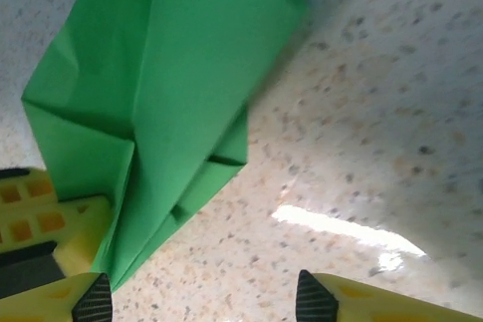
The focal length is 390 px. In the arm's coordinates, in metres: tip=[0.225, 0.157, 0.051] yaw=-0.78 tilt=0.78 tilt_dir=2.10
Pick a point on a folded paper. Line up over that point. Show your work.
Folded paper: at (167, 73)
Going straight down, the gripper lands at: (300, 226)
Gap right in the image ≈ -0.046 m
Gap up in the image ≈ 0.046 m
Image right, in the arm's axes = (cos(yaw), sin(yaw)) = (cos(-0.78), sin(-0.78)) = (0.711, -0.703)
Image up, in the arm's axes = (-sin(yaw), cos(yaw)) = (0.703, 0.711)
Move = gap right × image right + gap up × image up = -0.046 × (0.711, -0.703) + 0.046 × (0.703, 0.711) = (0.000, 0.065) m
New position = tip + move = (0.225, 0.157) + (0.000, 0.065) = (0.225, 0.222) m
Length of the move = √(0.000² + 0.065²) = 0.065 m
Lined up before moving (within 0.02 m)? 0.065 ≥ 0.02, so no
